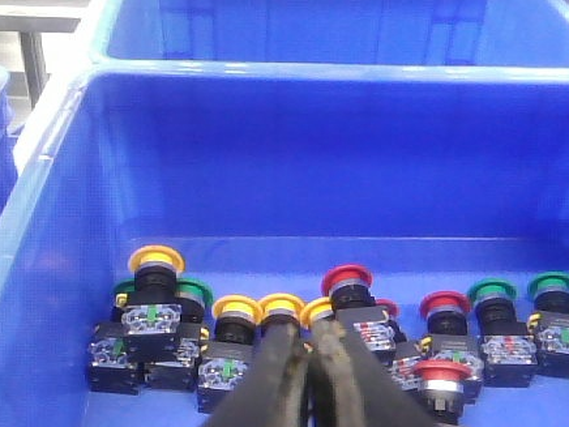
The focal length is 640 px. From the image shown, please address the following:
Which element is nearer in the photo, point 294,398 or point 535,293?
point 294,398

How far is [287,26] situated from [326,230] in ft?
1.067

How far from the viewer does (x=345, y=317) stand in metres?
0.432

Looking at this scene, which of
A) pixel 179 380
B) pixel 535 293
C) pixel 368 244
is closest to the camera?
pixel 179 380

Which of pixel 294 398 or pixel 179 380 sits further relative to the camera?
pixel 179 380

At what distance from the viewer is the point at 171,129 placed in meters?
0.494

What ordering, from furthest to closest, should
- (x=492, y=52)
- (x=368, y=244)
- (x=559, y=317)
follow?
(x=492, y=52) → (x=368, y=244) → (x=559, y=317)

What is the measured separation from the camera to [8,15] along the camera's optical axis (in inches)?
42.76

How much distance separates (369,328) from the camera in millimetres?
426

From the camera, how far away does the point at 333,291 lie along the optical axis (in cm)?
45.7

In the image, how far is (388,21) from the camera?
77.9 centimetres

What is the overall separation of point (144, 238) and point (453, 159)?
0.270 meters

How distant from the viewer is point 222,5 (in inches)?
30.16

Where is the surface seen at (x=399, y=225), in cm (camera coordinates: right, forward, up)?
(10.3, 56.6, -1.0)

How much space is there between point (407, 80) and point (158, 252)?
8.75 inches

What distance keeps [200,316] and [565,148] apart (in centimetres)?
32.4

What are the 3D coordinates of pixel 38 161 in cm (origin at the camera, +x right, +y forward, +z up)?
(-14.1, 37.6, 3.0)

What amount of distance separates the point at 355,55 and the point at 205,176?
360 mm

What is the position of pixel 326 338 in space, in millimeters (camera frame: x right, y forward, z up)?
(8, 114, -22)

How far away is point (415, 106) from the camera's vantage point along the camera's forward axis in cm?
48.8

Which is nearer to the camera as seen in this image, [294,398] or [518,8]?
[294,398]

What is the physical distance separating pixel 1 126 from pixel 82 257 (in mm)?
108

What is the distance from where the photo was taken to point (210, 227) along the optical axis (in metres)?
0.559
